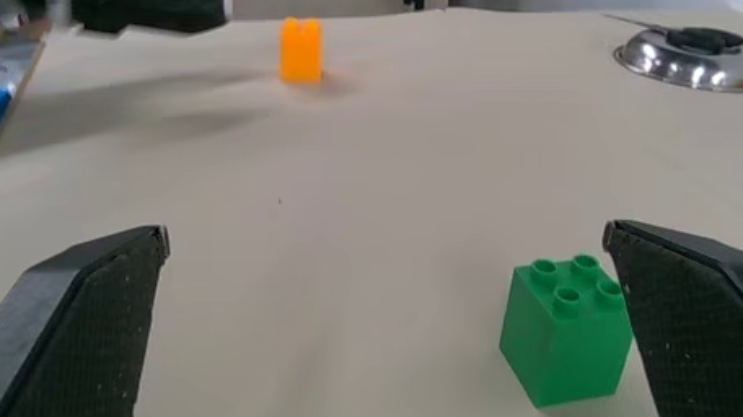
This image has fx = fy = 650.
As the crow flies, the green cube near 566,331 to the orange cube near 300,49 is 33.6 cm.
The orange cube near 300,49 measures 3.2 cm across.
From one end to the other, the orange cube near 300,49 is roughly 4.7 cm.
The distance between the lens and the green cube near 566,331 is 21.2 cm.
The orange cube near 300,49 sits 48.8 cm from the camera.
